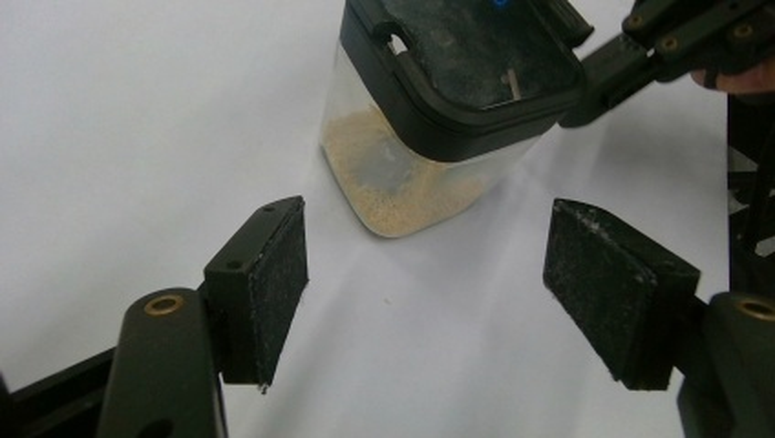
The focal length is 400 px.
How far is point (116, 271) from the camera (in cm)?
15.2
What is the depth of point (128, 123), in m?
0.18
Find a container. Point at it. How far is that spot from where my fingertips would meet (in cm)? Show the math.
Where the fingertips would meet: pixel (422, 226), depth ≈ 11.2 cm
Container: pixel (459, 77), depth ≈ 12.8 cm
Forward = object depth - fingertip depth = 12.8 - 11.2 = 1.6 cm
Right of the fingertips ≈ 1.3 cm
Down from the fingertips ≈ -4.8 cm
Straight-line distance = √(forward² + right² + down²) = √(1.6² + 1.3² + (-4.8)²) = 5.2 cm
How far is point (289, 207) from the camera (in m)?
0.10
